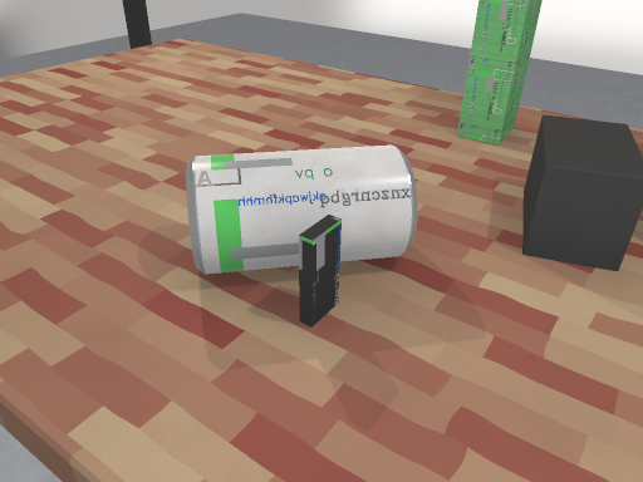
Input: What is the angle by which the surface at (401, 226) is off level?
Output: 86°
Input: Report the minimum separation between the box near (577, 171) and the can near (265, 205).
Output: 3.0 in
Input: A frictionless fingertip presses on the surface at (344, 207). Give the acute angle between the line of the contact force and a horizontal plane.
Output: 26°
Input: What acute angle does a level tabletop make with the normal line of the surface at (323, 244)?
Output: 0°
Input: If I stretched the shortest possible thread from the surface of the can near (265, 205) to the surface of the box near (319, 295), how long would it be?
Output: 0.4 in
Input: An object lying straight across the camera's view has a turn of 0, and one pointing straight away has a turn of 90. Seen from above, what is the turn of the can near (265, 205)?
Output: 10°
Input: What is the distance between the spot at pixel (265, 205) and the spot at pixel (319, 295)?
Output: 2.1 in
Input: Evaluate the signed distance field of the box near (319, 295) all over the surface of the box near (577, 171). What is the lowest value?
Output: 5.0 in
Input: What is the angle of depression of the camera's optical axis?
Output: 32°
